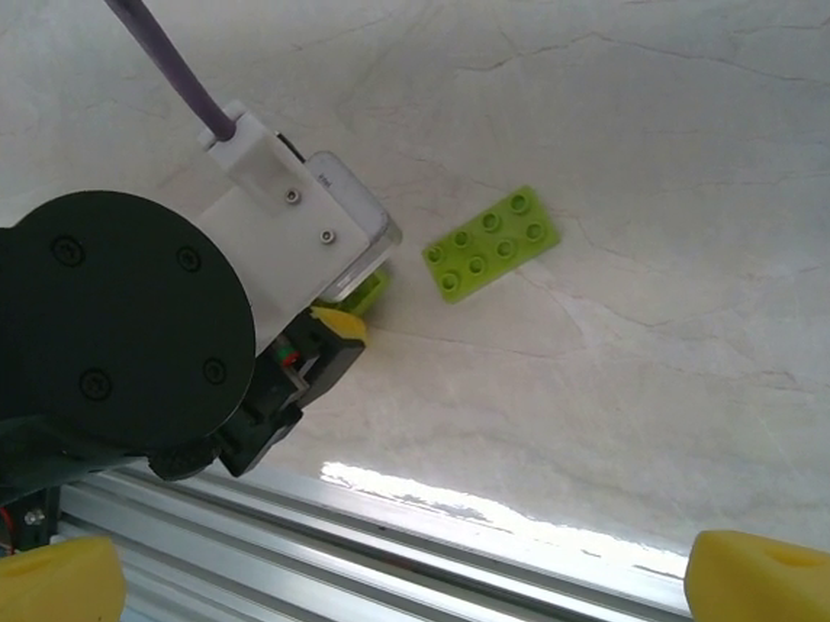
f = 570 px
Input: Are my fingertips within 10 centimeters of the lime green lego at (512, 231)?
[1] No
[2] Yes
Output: 1
